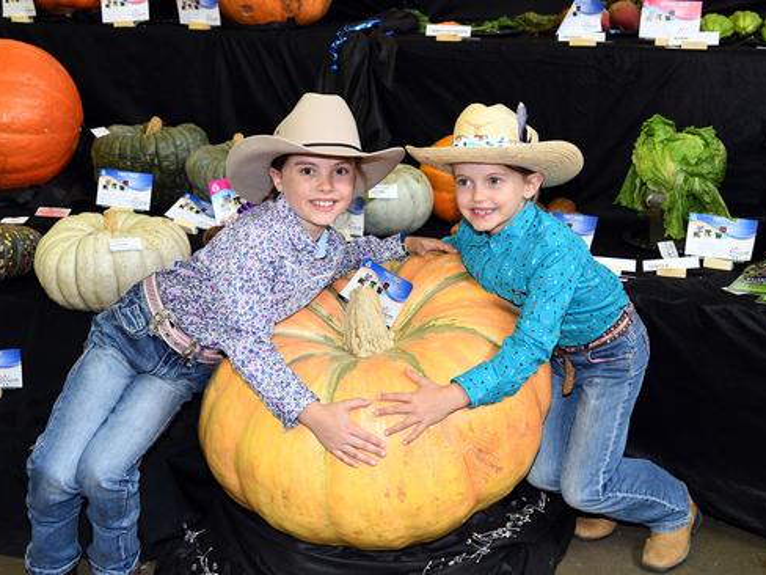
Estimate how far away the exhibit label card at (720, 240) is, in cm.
284.8
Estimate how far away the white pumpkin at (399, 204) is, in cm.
305.3
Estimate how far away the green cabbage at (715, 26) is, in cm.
326.8
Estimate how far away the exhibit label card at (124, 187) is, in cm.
335.9
